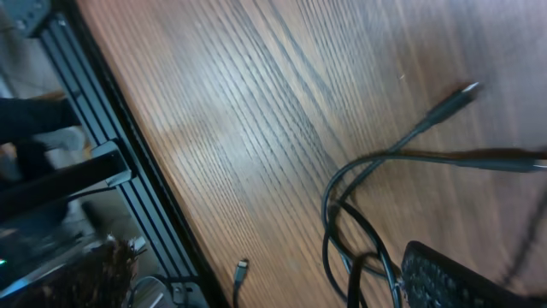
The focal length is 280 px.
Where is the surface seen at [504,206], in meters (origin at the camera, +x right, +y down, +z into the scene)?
(0.152, 0.035, 0.179)

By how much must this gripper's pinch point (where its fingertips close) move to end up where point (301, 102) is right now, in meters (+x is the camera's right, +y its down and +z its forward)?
(0.024, -0.074, 0.121)

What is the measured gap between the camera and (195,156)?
28.3cm

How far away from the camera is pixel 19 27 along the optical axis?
11.22 inches

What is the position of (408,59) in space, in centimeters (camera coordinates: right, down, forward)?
(8.8, -5.9, 17.6)

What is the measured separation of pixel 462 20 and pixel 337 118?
0.307 feet

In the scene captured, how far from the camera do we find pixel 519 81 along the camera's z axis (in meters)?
0.16

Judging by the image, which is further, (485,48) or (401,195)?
(401,195)

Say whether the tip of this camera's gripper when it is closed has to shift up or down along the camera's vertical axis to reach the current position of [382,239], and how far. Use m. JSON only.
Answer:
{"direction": "down", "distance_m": 0.036}

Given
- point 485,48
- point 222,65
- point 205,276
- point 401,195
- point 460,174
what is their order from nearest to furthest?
point 485,48 → point 460,174 → point 401,195 → point 222,65 → point 205,276

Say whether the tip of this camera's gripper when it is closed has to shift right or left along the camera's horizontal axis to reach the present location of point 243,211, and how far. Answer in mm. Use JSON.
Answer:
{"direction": "left", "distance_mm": 28}

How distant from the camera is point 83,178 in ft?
0.89

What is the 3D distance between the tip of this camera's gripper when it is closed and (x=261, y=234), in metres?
0.19

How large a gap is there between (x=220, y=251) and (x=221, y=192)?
3.04 inches

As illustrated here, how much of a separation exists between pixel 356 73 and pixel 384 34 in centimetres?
2.9

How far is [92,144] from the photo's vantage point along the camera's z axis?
0.32 metres

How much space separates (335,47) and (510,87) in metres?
0.11

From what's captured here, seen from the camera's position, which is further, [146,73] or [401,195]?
[146,73]

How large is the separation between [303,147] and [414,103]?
0.284 ft

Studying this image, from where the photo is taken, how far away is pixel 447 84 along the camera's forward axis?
171 millimetres

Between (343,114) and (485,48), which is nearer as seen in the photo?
(485,48)

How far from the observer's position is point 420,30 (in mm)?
168

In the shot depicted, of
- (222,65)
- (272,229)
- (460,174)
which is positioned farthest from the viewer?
(272,229)

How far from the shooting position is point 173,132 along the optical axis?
0.28 metres

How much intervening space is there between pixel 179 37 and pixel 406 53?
18.6 centimetres

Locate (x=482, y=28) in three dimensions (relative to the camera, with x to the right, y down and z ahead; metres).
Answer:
(0.120, -0.070, 0.155)

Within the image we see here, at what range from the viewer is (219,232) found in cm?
30.3
